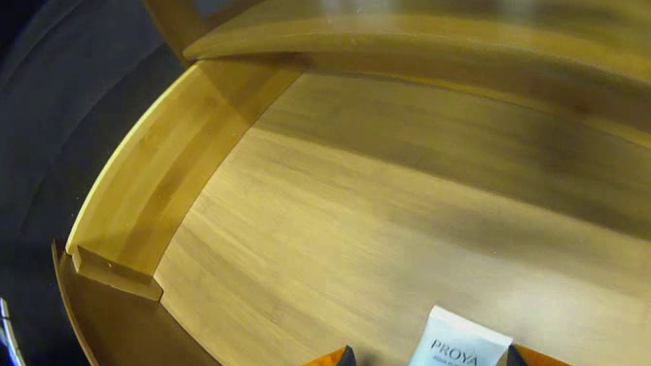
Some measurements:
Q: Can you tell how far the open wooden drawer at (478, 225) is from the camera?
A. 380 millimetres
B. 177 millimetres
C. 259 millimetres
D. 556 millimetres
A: B. 177 millimetres
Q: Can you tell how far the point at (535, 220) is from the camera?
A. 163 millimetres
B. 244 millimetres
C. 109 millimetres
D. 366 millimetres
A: A. 163 millimetres
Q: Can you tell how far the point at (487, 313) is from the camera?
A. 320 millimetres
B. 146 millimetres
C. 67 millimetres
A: B. 146 millimetres
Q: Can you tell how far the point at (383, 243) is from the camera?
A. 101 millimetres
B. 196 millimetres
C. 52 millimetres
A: B. 196 millimetres
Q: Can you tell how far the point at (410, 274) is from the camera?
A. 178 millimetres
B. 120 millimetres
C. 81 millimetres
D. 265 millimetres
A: A. 178 millimetres
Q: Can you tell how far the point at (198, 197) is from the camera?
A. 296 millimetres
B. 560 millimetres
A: A. 296 millimetres
